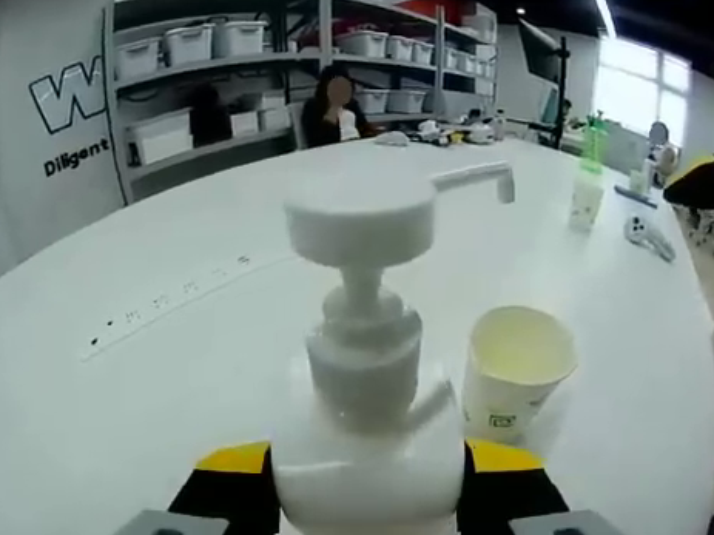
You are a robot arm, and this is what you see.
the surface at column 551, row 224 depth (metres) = 0.539
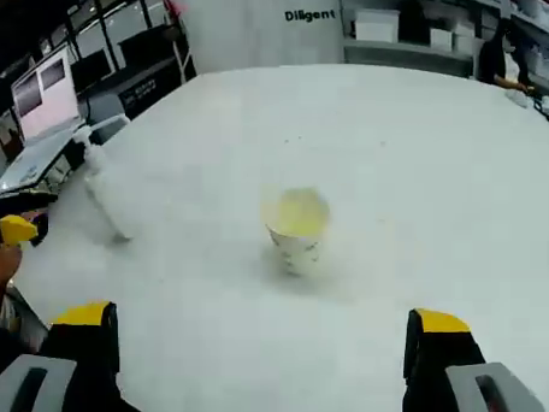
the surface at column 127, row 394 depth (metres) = 0.194
